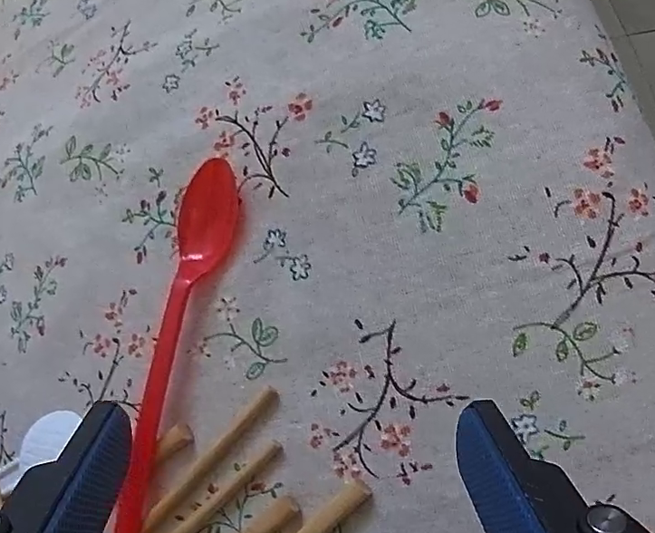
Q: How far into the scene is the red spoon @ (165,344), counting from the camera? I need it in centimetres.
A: Around 21.4 cm
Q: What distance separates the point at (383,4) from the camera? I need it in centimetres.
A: Around 21.4 cm
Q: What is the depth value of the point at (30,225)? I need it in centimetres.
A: Around 26.2 cm
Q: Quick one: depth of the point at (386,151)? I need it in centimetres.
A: Around 20.3 cm
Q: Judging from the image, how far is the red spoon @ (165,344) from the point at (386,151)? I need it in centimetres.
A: Around 11.4 cm
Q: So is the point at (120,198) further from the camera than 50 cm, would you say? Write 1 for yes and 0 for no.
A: 0
